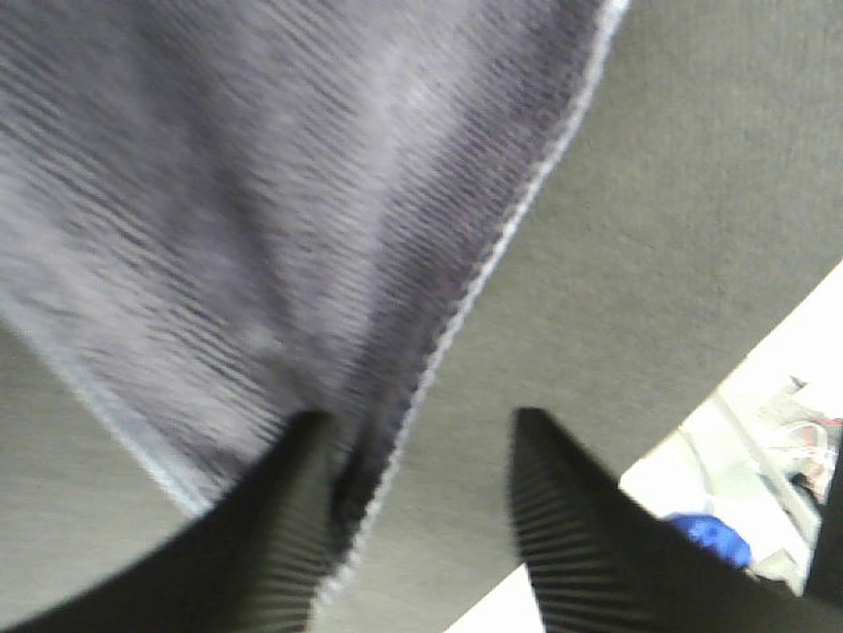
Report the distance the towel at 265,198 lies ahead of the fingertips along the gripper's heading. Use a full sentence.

Along the tool axis, the towel at 265,198 sits beyond the tool tip by 1.7 centimeters.

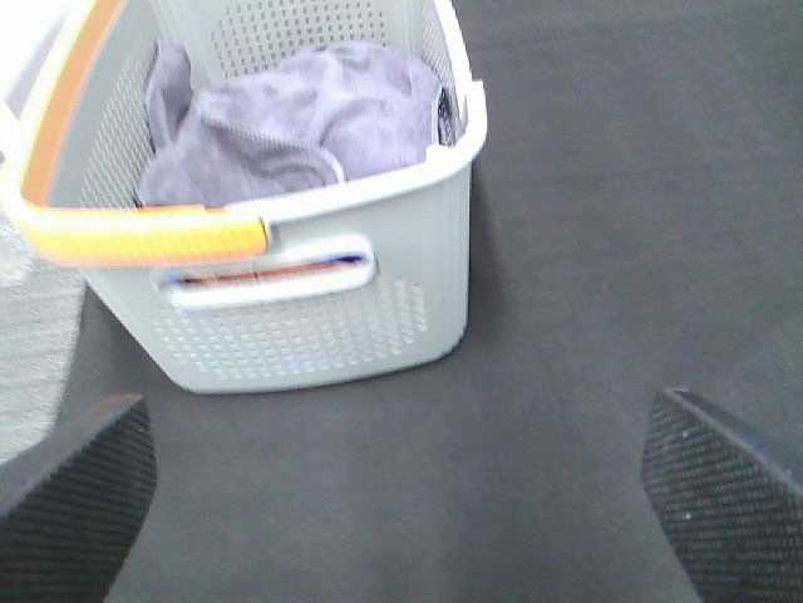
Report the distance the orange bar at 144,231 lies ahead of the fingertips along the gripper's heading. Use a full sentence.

Along the tool axis, the orange bar at 144,231 sits beyond the tool tip by 19.0 centimeters.

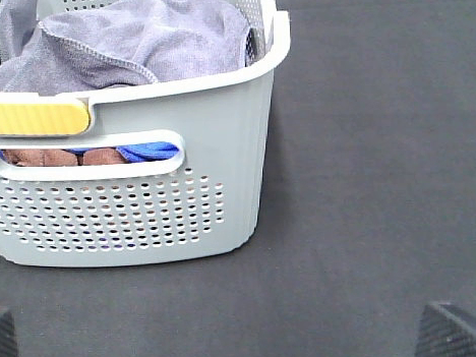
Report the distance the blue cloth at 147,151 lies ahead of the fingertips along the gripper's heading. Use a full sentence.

Along the tool axis, the blue cloth at 147,151 sits beyond the tool tip by 30.7 centimeters.

